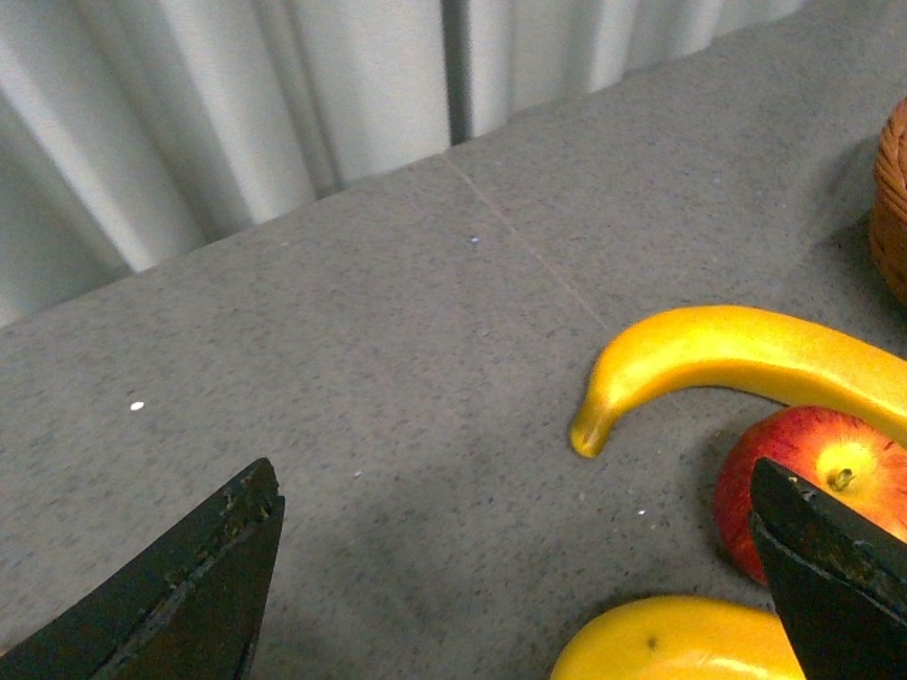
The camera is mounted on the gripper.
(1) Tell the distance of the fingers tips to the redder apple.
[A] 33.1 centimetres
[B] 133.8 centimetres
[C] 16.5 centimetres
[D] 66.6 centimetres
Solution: C
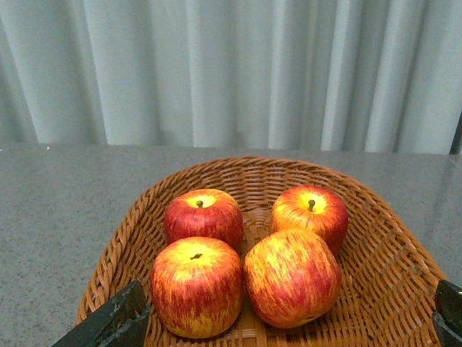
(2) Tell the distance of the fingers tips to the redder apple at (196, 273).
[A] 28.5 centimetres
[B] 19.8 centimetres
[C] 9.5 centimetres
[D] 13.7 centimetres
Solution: D
